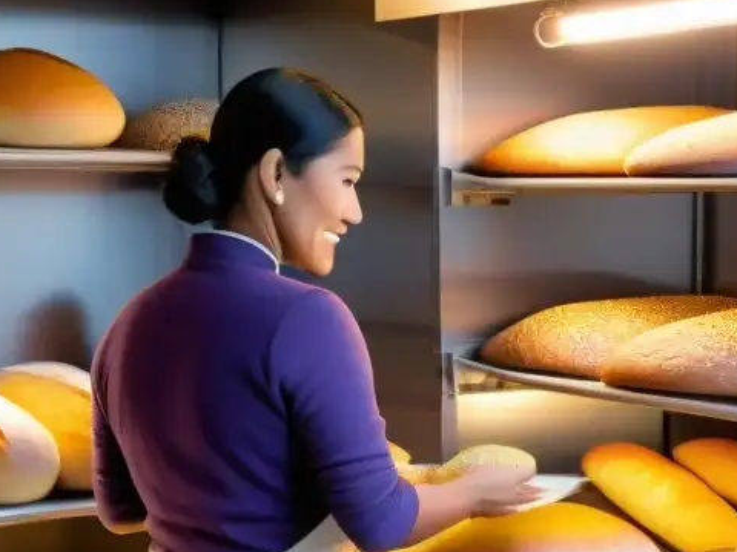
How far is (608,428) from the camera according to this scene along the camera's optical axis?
250 cm

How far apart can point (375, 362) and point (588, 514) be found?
457 millimetres

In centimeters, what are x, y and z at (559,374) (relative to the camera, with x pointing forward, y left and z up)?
(215, -26, -14)

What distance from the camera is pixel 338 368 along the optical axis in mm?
1735

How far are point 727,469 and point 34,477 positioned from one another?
99 cm

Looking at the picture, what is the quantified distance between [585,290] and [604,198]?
145 millimetres

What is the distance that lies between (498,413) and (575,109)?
0.47m

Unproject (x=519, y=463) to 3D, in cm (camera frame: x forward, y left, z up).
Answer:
(203, -20, -24)

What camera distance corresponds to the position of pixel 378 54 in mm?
2391

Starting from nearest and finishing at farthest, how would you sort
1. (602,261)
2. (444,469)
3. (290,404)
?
(290,404), (444,469), (602,261)

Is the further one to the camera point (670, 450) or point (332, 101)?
point (670, 450)

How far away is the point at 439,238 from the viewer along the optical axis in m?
2.28

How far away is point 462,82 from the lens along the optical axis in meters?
2.28

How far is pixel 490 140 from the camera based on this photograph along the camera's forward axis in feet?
7.58

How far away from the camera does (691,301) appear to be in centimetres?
232

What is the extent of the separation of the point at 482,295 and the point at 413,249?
0.40ft

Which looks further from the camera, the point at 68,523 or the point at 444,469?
the point at 68,523

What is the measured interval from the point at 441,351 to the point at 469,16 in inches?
19.0

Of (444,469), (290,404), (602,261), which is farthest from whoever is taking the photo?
(602,261)

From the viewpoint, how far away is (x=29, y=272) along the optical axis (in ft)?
8.51

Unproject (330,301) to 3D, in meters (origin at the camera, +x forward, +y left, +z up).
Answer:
(1.77, 0.04, -0.03)

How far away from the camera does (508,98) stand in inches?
91.6

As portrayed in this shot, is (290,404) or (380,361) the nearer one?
(290,404)
